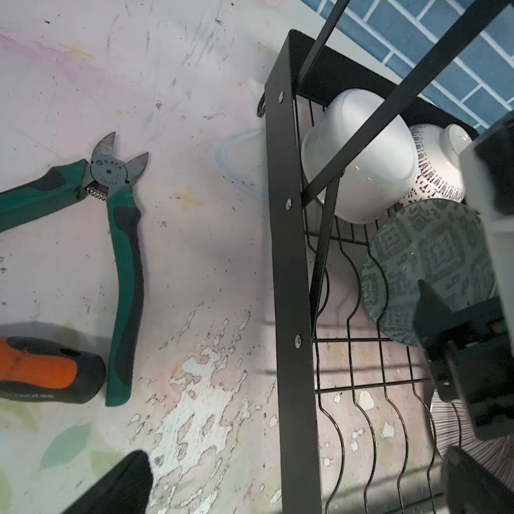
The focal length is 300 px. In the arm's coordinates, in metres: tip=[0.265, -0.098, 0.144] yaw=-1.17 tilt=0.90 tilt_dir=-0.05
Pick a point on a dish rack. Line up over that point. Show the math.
Dish rack: at (361, 460)
Where the gripper would land: (195, 427)
Offset right in the picture ≈ 0.144 m
Offset up in the picture ≈ -0.032 m
Picture right, in the arm's axes = (cos(yaw), sin(yaw)) = (cos(-1.17), sin(-1.17)) = (0.390, -0.921)
Picture up, in the arm's axes = (-sin(yaw), cos(yaw)) = (0.921, 0.390)
Move = offset right * picture right + offset up * picture up = 0.144 * (0.390, -0.921) + (-0.032) * (0.921, 0.390) = (0.027, -0.145) m
Target = tip + move = (0.265, -0.098) + (0.027, -0.145) = (0.292, -0.243) m
Length of the move = sqrt(0.027^2 + (-0.145)^2) = 0.147 m
Lined up before the move (within 0.02 m)? 0.147 >= 0.02, so no
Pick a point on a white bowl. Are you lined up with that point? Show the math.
White bowl: at (379, 177)
Where the gripper would land: (195, 427)
Offset right in the picture ≈ 0.118 m
Offset up in the picture ≈ 0.180 m
Picture right, in the arm's axes = (cos(yaw), sin(yaw)) = (cos(-1.17), sin(-1.17)) = (0.390, -0.921)
Picture up, in the arm's axes = (-sin(yaw), cos(yaw)) = (0.921, 0.390)
Move = offset right * picture right + offset up * picture up = 0.118 * (0.390, -0.921) + 0.180 * (0.921, 0.390) = (0.212, -0.038) m
Target = tip + move = (0.265, -0.098) + (0.212, -0.038) = (0.477, -0.136) m
Length of the move = sqrt(0.212^2 + (-0.038)^2) = 0.215 m
Lined up (within 0.02 m)? 0.215 >= 0.02, so no
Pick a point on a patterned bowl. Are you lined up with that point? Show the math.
Patterned bowl: at (429, 245)
Where the gripper would land: (195, 427)
Offset right in the picture ≈ 0.196 m
Offset up in the picture ≈ 0.147 m
Picture right, in the arm's axes = (cos(yaw), sin(yaw)) = (cos(-1.17), sin(-1.17)) = (0.390, -0.921)
Picture up, in the arm's axes = (-sin(yaw), cos(yaw)) = (0.921, 0.390)
Move = offset right * picture right + offset up * picture up = 0.196 * (0.390, -0.921) + 0.147 * (0.921, 0.390) = (0.212, -0.123) m
Target = tip + move = (0.265, -0.098) + (0.212, -0.123) = (0.477, -0.221) m
Length of the move = sqrt(0.212^2 + (-0.123)^2) = 0.245 m
Lined up (within 0.02 m)? 0.245 >= 0.02, so no
